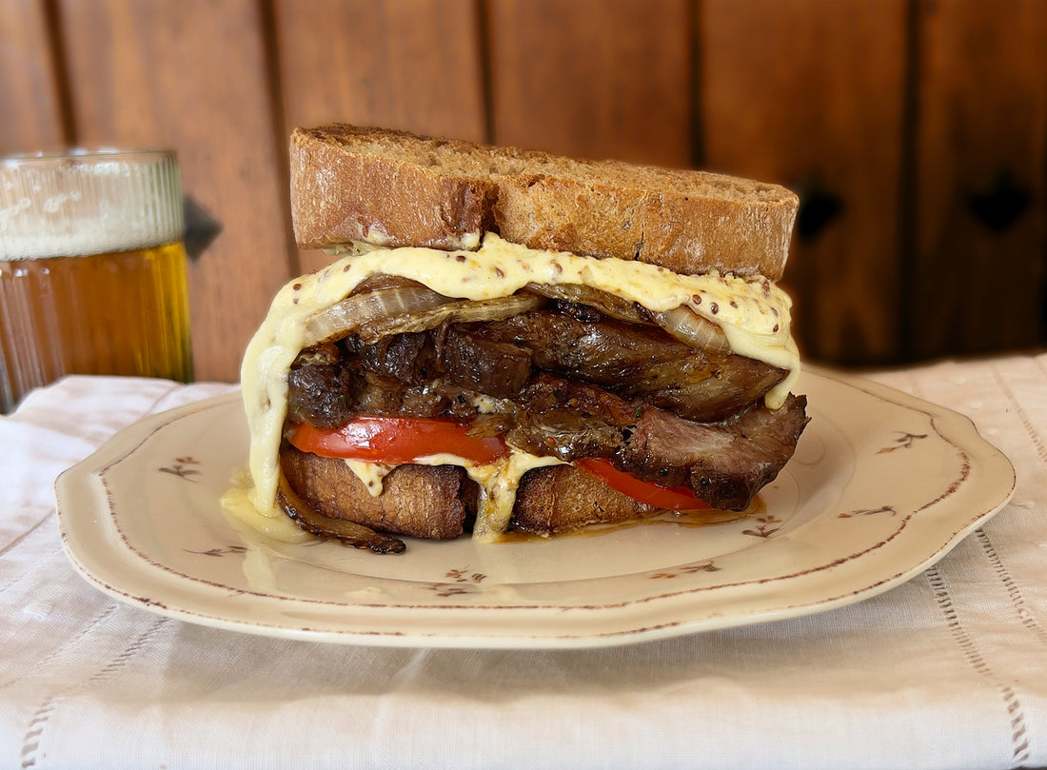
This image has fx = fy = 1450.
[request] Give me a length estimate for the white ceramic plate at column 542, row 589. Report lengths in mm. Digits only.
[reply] 228
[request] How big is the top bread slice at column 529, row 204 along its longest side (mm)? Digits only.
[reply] 132
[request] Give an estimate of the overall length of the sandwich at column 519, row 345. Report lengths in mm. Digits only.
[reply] 142
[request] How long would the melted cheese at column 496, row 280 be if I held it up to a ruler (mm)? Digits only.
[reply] 142
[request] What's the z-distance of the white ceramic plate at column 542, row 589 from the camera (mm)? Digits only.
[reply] 332
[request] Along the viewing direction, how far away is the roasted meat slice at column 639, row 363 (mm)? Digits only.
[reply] 377
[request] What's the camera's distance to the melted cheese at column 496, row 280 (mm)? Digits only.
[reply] 363
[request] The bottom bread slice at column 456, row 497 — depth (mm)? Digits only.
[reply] 385
